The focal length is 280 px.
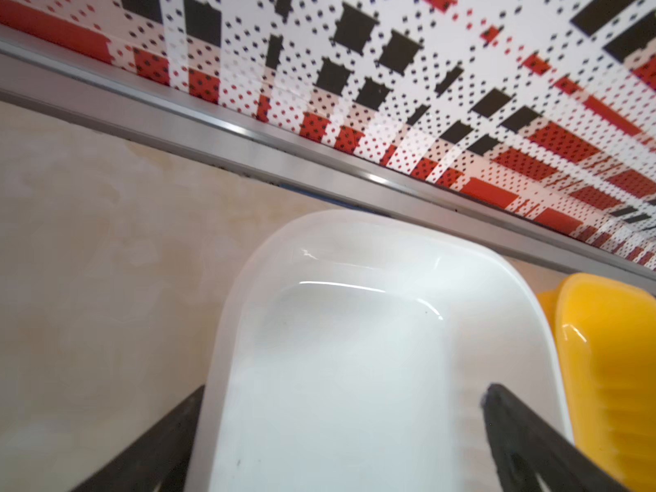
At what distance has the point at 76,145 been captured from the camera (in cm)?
14.7

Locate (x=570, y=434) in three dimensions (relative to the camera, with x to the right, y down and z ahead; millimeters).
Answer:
(108, 79, 115)

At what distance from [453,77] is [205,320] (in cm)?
20.0

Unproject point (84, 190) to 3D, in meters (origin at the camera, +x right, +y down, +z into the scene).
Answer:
(-0.117, -0.025, 0.142)

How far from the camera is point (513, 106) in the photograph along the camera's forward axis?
0.188 metres

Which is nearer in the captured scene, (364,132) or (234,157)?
(234,157)

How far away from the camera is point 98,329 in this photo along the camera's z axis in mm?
127

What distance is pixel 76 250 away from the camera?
13.3 centimetres

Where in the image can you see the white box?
(378, 239)

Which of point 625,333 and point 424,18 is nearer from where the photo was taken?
point 424,18

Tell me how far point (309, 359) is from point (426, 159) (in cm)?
18.9

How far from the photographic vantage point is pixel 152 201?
0.497 feet

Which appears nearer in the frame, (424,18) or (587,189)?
(424,18)

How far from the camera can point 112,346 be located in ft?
0.415

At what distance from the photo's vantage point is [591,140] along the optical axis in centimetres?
20.6

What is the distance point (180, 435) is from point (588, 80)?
0.880ft

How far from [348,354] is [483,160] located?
204 millimetres

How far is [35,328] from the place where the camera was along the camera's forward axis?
4.72 inches
